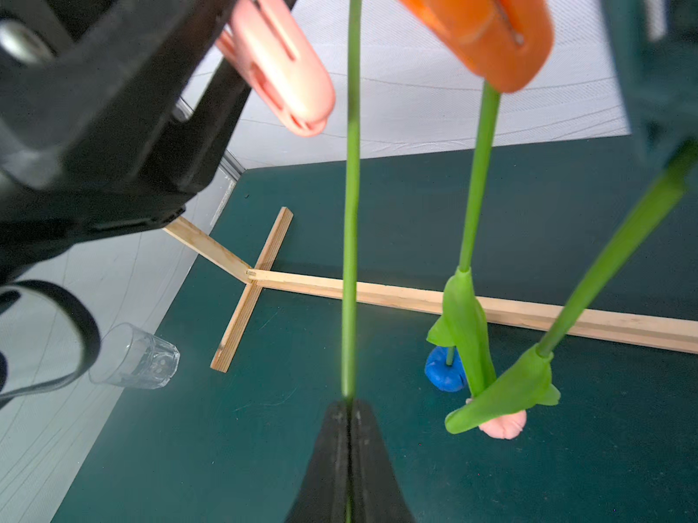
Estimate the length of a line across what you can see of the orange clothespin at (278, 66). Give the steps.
True size ≈ 1.9 cm
Endpoints: (253, 88), (307, 41)
Size in pixels = √((307 - 253)² + (88 - 41)²) = 72 px
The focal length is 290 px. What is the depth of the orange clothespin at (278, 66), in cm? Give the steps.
Distance from the camera = focal length × true size / size in pixels = 290 × 1.9 / 72 = 7.7 cm
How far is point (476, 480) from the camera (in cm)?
26.6
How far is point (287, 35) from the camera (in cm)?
7.2
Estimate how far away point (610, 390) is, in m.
0.258
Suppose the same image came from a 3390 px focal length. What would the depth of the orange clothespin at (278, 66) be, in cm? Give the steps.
Distance from the camera = focal length × true size / size in pixels = 3390 × 1.9 / 72 = 89.5 cm
